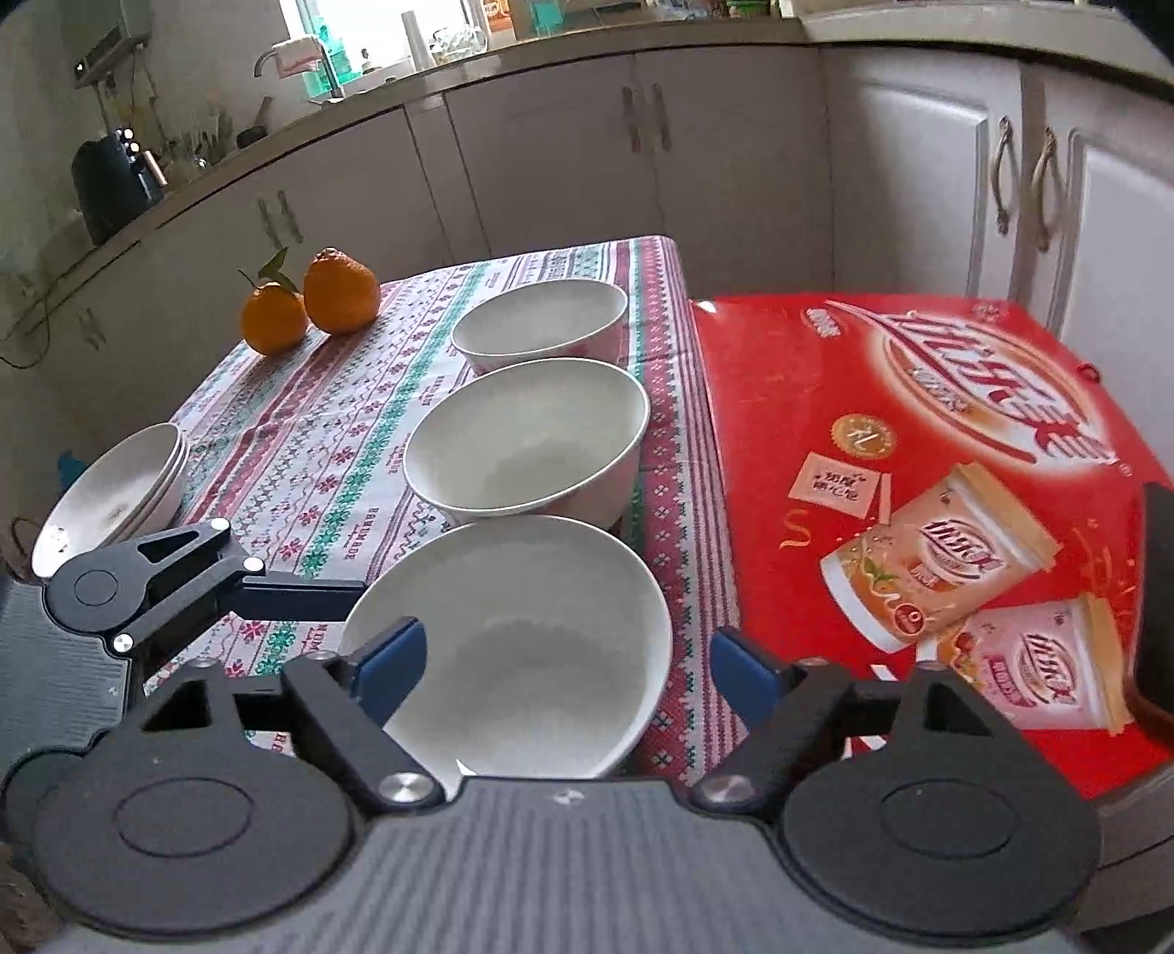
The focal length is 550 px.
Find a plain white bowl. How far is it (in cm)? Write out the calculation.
Pixel: (564, 316)
Edges: (453, 330), (622, 318)
Apparent size = sqrt((622 - 453)^2 + (330 - 318)^2) = 169 px
Physical size: about 10.8 cm
Distance = focal length * physical size / apparent size = 550 * 10.8 / 169 = 35.1 cm
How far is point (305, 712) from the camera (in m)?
0.07
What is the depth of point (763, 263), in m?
1.07
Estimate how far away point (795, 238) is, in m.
1.01
